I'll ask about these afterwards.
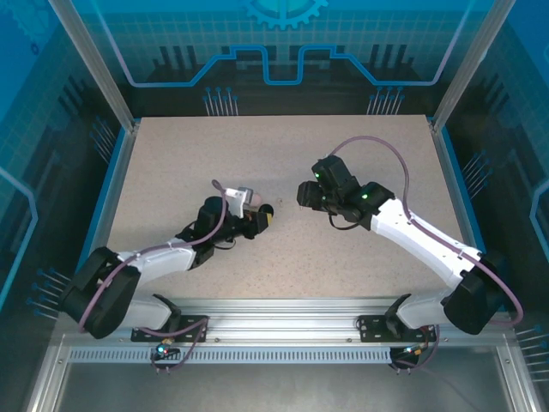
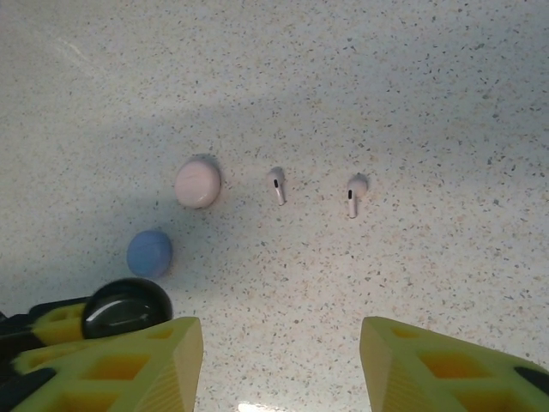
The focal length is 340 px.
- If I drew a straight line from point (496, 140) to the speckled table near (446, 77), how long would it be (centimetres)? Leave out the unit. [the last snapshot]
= 6.6
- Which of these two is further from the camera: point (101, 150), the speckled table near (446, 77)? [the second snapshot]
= point (101, 150)
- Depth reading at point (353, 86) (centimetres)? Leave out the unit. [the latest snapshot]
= 30.4
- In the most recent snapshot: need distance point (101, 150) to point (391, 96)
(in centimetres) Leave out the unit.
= 34.1
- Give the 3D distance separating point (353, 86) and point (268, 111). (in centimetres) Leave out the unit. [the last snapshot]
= 8.5
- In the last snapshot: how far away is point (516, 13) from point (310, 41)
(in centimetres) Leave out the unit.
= 17.0
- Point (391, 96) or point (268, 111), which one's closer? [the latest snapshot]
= point (391, 96)
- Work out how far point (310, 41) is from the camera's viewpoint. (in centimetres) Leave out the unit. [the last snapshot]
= 32.9
